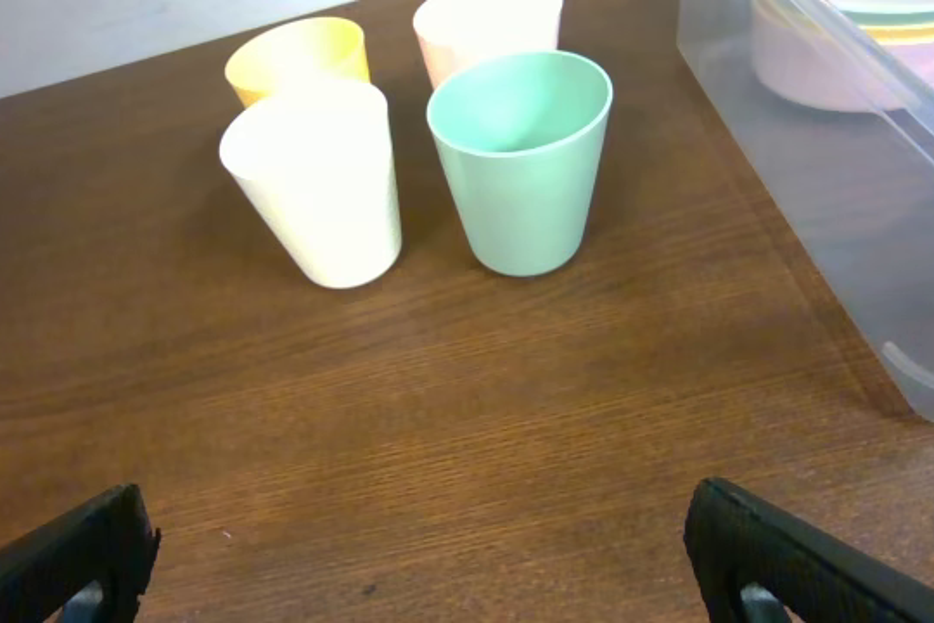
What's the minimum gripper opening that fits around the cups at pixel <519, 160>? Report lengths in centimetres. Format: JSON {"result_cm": 6.6}
